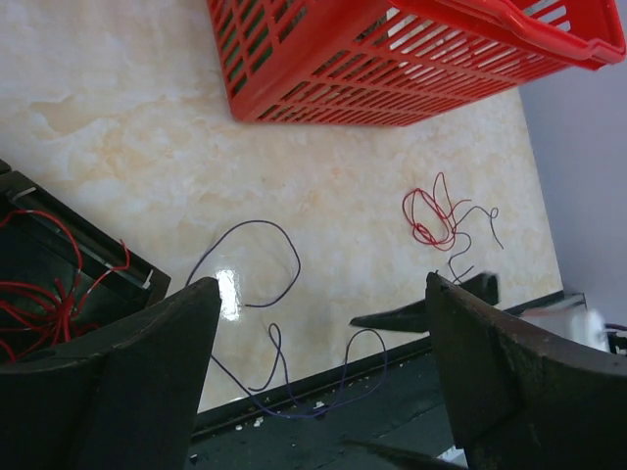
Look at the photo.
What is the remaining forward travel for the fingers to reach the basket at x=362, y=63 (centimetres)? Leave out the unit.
18.7
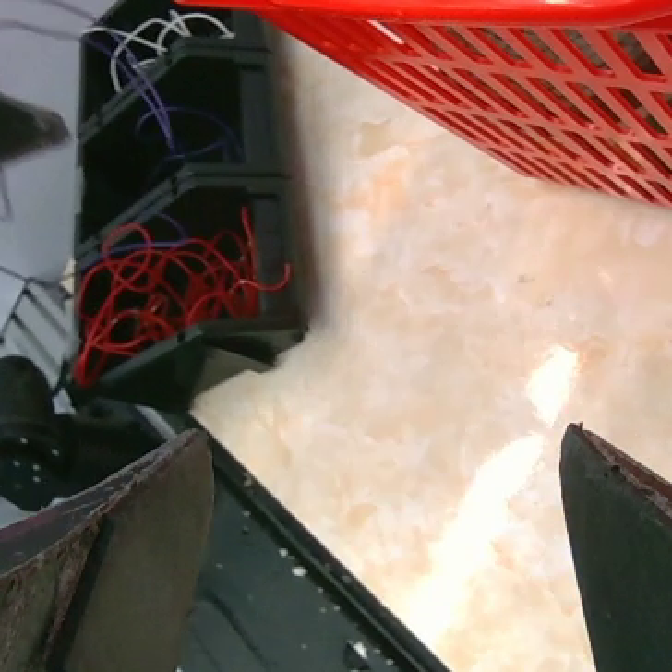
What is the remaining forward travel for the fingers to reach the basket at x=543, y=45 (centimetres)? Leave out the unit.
12.2
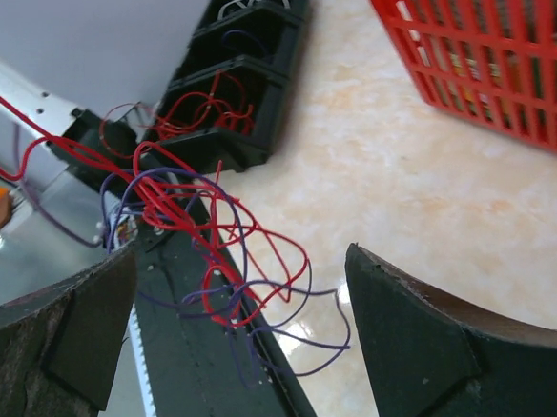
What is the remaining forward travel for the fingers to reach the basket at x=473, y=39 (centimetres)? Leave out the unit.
15.2
